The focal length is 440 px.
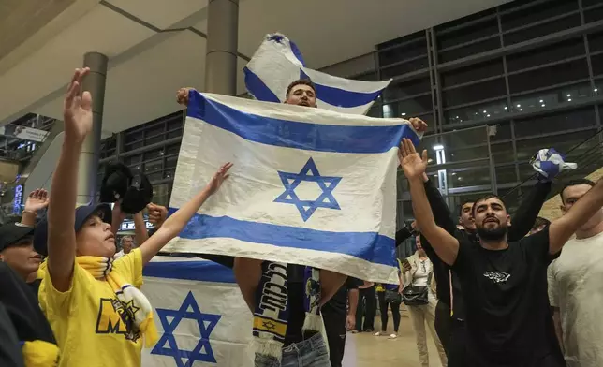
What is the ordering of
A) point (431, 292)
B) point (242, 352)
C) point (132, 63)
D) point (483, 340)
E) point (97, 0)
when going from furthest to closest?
point (132, 63), point (97, 0), point (431, 292), point (242, 352), point (483, 340)

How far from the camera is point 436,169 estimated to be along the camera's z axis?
7508 millimetres

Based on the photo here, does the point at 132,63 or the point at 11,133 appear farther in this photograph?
the point at 11,133

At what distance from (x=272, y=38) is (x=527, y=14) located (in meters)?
7.20

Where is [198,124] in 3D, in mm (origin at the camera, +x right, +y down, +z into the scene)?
(-501, -286, 2164)

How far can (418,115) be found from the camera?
379 inches

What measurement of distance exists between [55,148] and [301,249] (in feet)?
40.6

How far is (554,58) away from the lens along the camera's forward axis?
8320 mm

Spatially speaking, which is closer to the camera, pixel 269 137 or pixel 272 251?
pixel 272 251

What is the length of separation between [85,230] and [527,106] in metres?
8.76

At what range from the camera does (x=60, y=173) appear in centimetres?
117

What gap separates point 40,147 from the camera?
500 inches

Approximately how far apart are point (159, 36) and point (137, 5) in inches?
42.5

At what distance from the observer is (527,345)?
5.98 ft

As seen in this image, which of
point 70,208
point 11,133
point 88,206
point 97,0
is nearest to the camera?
point 70,208

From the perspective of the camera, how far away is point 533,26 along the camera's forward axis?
8391mm

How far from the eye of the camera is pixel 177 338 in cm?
258

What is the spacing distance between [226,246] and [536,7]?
8.83 meters

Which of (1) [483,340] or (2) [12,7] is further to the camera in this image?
(2) [12,7]

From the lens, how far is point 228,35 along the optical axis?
575 centimetres

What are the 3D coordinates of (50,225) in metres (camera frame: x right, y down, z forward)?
(-0.68, 0.11, 1.20)

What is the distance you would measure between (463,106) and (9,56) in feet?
28.2

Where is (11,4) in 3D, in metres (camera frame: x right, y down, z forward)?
(-4.14, -2.56, 6.33)
